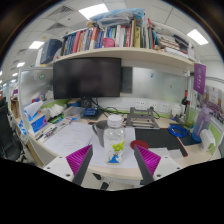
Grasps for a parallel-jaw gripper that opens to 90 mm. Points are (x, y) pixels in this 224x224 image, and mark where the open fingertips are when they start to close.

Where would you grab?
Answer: [[101, 126], [129, 131]]

